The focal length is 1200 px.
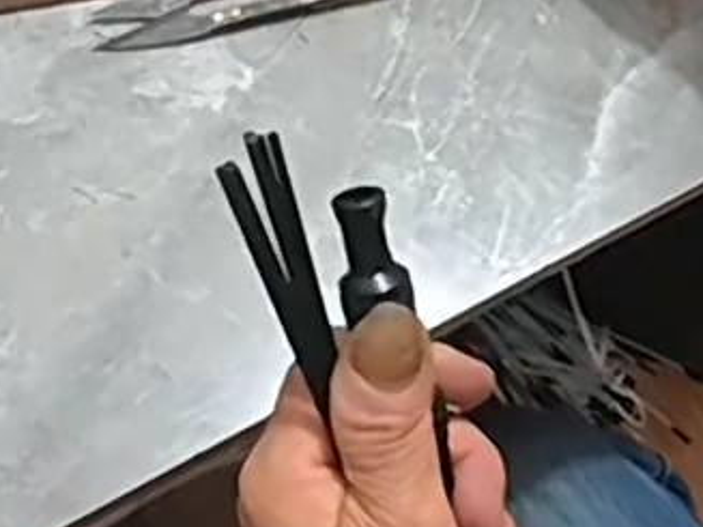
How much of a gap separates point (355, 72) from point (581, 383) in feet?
2.601

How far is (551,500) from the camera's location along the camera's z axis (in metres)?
0.516

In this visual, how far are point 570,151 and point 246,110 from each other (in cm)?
11.7

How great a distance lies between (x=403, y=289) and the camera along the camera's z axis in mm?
296

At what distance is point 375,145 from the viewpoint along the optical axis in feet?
1.397

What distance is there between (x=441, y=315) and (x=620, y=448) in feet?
0.650

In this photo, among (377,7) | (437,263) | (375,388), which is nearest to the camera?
(375,388)

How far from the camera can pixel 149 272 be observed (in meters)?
0.395

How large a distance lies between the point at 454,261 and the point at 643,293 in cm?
68.0

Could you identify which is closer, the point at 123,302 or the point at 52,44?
the point at 123,302

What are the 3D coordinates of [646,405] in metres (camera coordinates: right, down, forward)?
(0.284, 0.137, 1.184)

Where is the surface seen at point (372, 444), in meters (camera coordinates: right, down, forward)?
(0.005, 0.042, 0.284)

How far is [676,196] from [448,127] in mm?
82

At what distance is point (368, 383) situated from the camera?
28.2cm

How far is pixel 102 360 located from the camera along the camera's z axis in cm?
38.1

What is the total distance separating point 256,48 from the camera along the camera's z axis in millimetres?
441

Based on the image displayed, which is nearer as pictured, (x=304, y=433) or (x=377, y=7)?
(x=304, y=433)

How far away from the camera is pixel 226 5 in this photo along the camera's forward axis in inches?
17.63

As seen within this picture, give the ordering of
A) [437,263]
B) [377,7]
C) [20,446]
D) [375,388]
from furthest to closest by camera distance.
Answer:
[377,7] > [437,263] > [20,446] > [375,388]

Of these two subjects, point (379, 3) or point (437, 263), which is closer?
point (437, 263)

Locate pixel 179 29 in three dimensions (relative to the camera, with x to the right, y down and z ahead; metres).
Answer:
(-0.064, -0.088, 0.445)

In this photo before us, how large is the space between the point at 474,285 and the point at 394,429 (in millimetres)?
127

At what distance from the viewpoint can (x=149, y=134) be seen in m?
0.424
